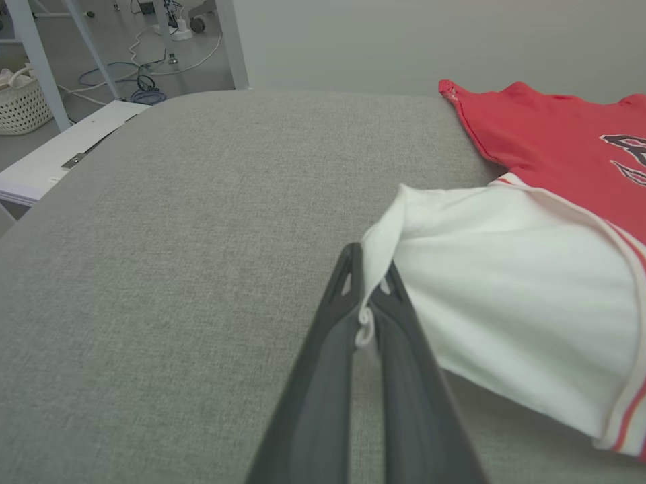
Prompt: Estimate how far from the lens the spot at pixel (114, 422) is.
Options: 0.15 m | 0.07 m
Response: 0.15 m

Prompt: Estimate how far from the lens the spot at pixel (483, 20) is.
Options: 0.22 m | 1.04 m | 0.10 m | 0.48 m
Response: 0.48 m

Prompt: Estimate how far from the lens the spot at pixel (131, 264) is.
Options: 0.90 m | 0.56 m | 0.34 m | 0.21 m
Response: 0.21 m

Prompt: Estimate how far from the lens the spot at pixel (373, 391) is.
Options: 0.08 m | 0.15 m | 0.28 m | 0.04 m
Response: 0.15 m

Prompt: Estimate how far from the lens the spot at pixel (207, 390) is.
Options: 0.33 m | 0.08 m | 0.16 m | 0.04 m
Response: 0.16 m

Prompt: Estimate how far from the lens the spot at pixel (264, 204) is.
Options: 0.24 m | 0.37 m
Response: 0.24 m

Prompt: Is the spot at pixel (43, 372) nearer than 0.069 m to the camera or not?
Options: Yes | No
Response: No

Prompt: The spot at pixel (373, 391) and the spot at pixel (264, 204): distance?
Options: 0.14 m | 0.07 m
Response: 0.14 m

